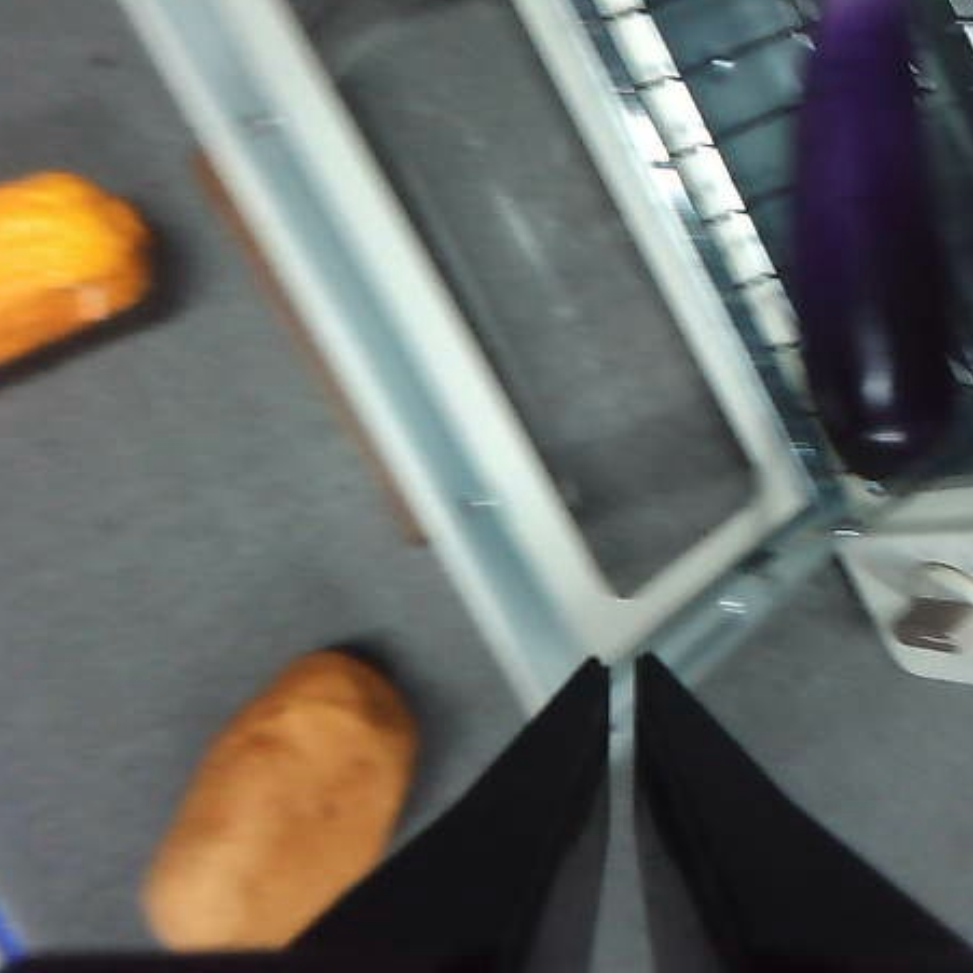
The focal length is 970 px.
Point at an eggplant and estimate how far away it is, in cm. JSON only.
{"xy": [870, 281], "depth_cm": 31.0}
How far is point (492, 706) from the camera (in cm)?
35.2
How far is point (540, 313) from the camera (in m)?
0.377
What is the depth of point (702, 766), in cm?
9.0
